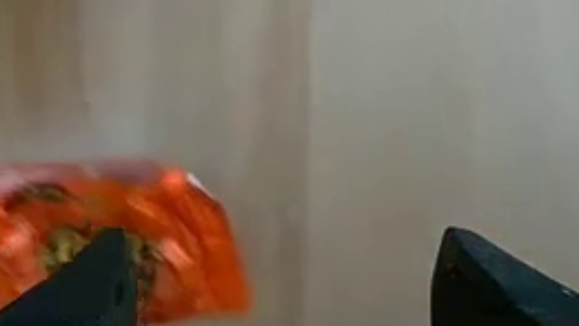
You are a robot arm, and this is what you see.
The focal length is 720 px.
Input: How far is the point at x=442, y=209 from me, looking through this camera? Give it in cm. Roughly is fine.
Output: Measured from the camera, the point at x=442, y=209 is 21 centimetres away.
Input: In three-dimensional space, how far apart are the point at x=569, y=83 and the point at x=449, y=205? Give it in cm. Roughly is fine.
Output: The actual distance between the point at x=569, y=83 and the point at x=449, y=205 is close to 5 centimetres.
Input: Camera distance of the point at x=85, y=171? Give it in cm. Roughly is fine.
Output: In camera coordinates, the point at x=85, y=171 has a depth of 19 centimetres.
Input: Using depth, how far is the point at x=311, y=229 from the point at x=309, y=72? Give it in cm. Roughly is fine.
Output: A string stretched from the point at x=311, y=229 to the point at x=309, y=72 would measure 4 centimetres.
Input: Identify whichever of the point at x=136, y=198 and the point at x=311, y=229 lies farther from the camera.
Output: In this photo, of the point at x=136, y=198 and the point at x=311, y=229, the more distant one is the point at x=311, y=229.
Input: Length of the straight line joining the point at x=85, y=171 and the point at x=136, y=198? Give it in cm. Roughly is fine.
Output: The real-world distance between the point at x=85, y=171 and the point at x=136, y=198 is approximately 2 centimetres.
